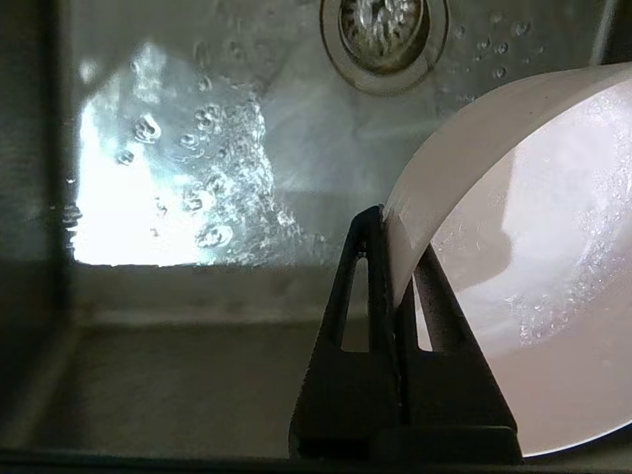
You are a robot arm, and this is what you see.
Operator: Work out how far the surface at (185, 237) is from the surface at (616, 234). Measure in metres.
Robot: 0.303
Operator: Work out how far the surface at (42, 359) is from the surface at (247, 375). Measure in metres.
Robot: 0.137
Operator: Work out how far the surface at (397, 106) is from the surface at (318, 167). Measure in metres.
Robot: 0.092
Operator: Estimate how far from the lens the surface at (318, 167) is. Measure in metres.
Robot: 0.381
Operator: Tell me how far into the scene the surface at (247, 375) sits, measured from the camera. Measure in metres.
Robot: 0.317
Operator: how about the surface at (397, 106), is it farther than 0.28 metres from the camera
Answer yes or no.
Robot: yes
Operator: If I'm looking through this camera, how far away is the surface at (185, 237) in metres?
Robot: 0.363
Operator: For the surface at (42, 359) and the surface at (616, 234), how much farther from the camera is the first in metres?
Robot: 0.128
